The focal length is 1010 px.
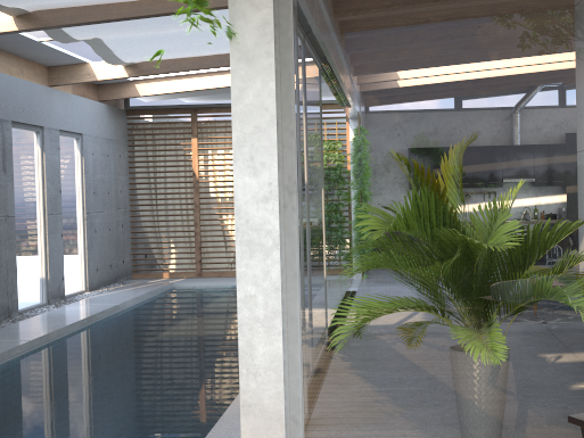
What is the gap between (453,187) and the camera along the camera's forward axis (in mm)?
4614

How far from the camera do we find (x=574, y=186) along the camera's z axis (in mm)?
4556

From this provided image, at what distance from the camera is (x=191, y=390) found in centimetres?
806

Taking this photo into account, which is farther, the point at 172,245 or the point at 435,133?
the point at 172,245

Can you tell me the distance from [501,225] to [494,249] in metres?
0.11

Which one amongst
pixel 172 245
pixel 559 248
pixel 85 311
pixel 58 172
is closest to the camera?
pixel 559 248

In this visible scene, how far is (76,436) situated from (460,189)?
3362mm

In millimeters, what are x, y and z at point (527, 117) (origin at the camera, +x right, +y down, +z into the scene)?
(1078, -463, 4571)

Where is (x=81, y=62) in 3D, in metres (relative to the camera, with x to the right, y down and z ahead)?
(-2.98, -2.23, 14.54)

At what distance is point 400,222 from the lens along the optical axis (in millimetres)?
4645

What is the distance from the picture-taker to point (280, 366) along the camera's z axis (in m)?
4.66

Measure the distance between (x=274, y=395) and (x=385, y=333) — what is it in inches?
23.0

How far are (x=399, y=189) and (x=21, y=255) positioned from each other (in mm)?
9670

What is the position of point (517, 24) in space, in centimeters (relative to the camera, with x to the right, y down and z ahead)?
(103, -89, 456)

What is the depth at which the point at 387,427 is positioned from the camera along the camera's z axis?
468 centimetres

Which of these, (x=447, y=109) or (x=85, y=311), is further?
(x=85, y=311)

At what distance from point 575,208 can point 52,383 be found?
539cm

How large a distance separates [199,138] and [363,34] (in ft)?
45.7

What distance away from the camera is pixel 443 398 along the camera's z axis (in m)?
4.65

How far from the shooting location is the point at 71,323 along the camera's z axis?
12052mm

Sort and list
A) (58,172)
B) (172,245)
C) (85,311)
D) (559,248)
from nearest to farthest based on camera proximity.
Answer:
1. (559,248)
2. (85,311)
3. (58,172)
4. (172,245)

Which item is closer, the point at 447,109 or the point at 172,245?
the point at 447,109

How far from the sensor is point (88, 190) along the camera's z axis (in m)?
16.1
